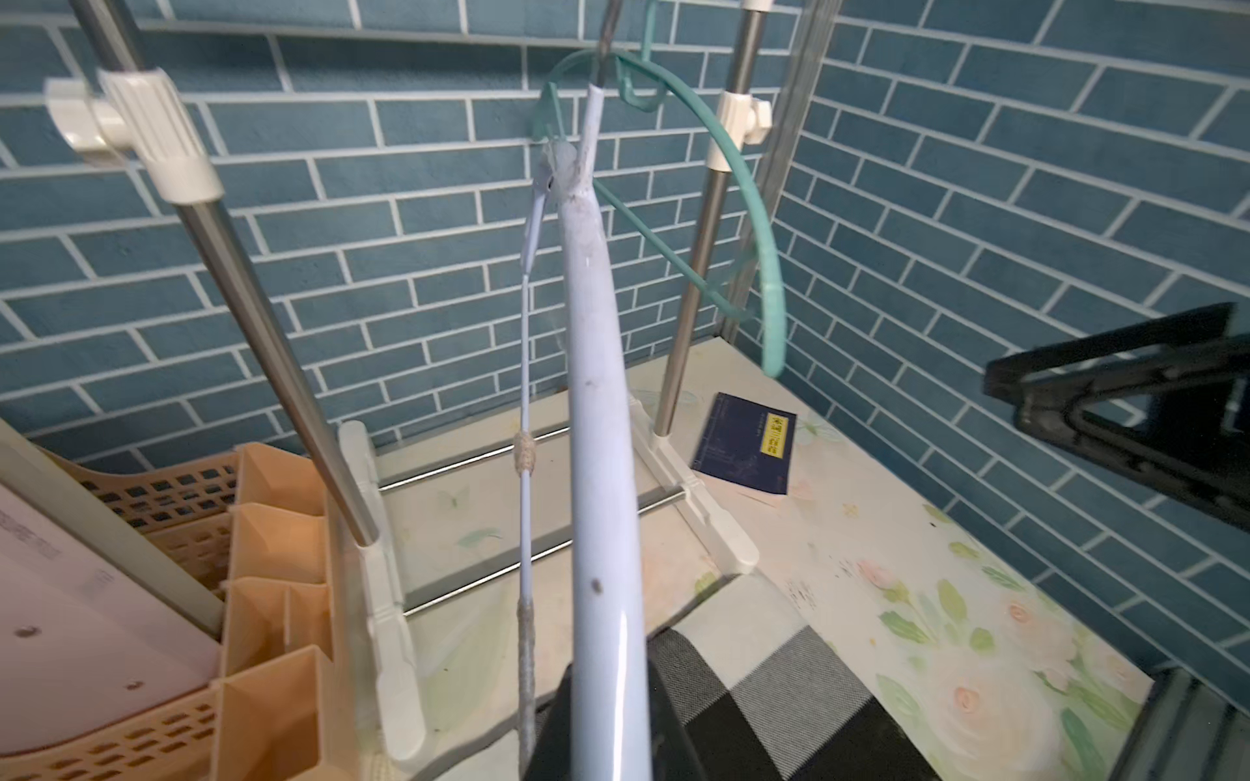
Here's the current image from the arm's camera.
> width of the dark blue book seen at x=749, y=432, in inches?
My estimate is 5.2 in.
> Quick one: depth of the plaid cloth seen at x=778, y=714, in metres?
0.412 m.
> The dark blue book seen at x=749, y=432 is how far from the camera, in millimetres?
That's 683 mm.
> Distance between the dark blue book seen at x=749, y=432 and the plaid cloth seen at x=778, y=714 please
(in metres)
0.366 m
